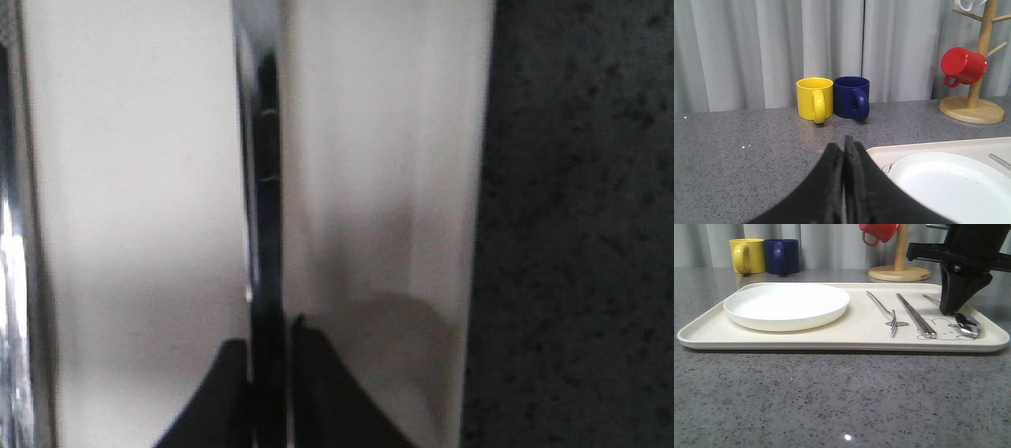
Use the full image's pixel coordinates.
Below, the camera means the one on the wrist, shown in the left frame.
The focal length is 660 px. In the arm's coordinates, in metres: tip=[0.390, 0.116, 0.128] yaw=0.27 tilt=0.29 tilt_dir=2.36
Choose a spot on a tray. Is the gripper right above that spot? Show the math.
Tray: pixel (147, 167)
Where the gripper would land: (278, 384)
Error right in the image ≈ -0.026 m
Error up in the image ≈ 0.038 m
Image right, in the arm's axes = (cos(yaw), sin(yaw)) = (cos(0.27), sin(0.27)) = (0.964, 0.267)
Image up, in the arm's axes = (-sin(yaw), cos(yaw)) = (-0.267, 0.964)
Move = error right × image right + error up × image up = -0.026 × (0.964, 0.267) + 0.038 × (-0.267, 0.964) = (-0.035, 0.030) m
Goal = tip + move = (0.390, 0.116) + (-0.035, 0.030) = (0.355, 0.146) m
Distance to move = √((-0.035)² + 0.030²) = 0.046 m
Lined up (within 0.02 m)? 0.046 ≥ 0.02, so no
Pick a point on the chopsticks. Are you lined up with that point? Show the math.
Chopsticks: pixel (0, 195)
Where the gripper would land: (278, 384)
Error right in the image ≈ -0.055 m
Error up in the image ≈ 0.034 m
Image right, in the arm's axes = (cos(yaw), sin(yaw)) = (cos(0.27), sin(0.27)) = (0.964, 0.267)
Image up, in the arm's axes = (-sin(yaw), cos(yaw)) = (-0.267, 0.964)
Move = error right × image right + error up × image up = -0.055 × (0.964, 0.267) + 0.034 × (-0.267, 0.964) = (-0.062, 0.018) m
Goal = tip + move = (0.390, 0.116) + (-0.062, 0.018) = (0.328, 0.134) m
Distance to move = √((-0.062)² + 0.018²) = 0.065 m
Lined up (within 0.02 m)? 0.065 ≥ 0.02, so no
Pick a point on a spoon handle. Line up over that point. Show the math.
Spoon handle: pixel (255, 34)
Where the gripper would land: (278, 384)
Error right in the image ≈ -0.004 m
Error up in the image ≈ 0.062 m
Image right, in the arm's axes = (cos(yaw), sin(yaw)) = (cos(0.27), sin(0.27)) = (0.964, 0.267)
Image up, in the arm's axes = (-sin(yaw), cos(yaw)) = (-0.267, 0.964)
Move = error right × image right + error up × image up = -0.004 × (0.964, 0.267) + 0.062 × (-0.267, 0.964) = (-0.020, 0.059) m
Goal = tip + move = (0.390, 0.116) + (-0.020, 0.059) = (0.370, 0.175) m
Distance to move = √((-0.020)² + 0.059²) = 0.062 m
Lined up before moving (within 0.02 m)? 0.062 ≥ 0.02, so no
